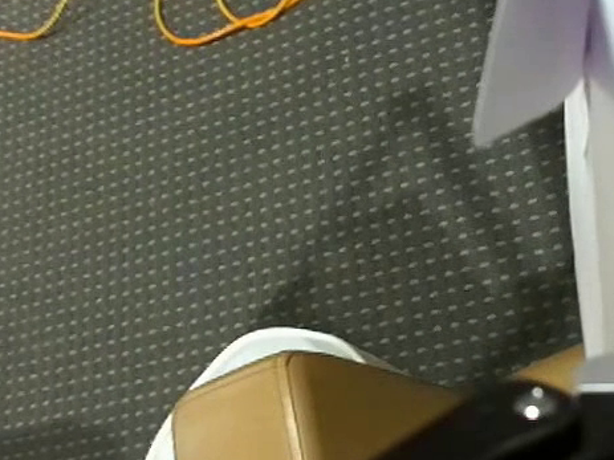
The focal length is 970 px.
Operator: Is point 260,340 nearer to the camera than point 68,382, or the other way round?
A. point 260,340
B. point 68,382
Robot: A
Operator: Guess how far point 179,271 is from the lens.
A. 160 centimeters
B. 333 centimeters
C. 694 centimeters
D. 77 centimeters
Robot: A
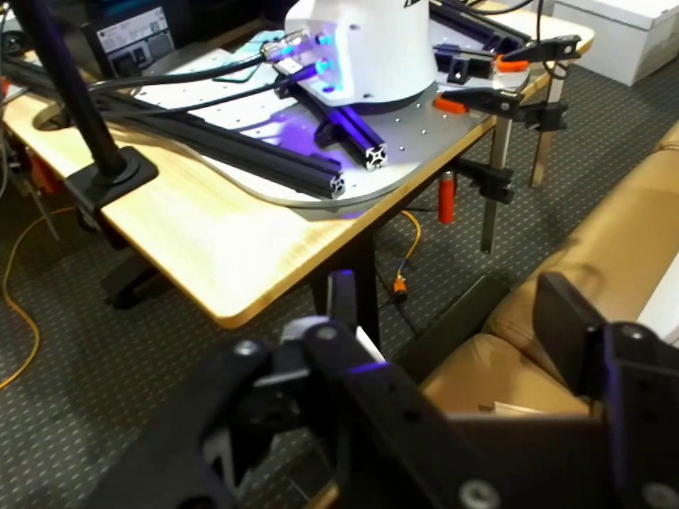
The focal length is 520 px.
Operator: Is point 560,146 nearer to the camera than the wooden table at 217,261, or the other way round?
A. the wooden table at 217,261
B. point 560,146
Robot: A
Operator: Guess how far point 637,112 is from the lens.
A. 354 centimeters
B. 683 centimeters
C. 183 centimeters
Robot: C
